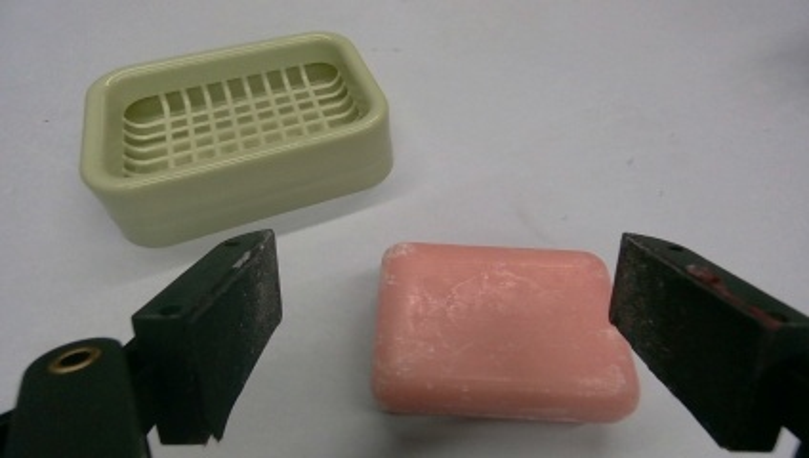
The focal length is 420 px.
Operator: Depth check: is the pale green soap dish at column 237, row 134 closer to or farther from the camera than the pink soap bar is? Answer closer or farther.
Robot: farther
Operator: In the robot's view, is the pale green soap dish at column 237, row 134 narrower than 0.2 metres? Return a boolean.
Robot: true
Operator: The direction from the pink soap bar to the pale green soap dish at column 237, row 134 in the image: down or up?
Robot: up
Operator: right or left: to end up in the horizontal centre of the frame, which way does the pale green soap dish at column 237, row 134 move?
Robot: right
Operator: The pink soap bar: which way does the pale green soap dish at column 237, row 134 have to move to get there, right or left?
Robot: right
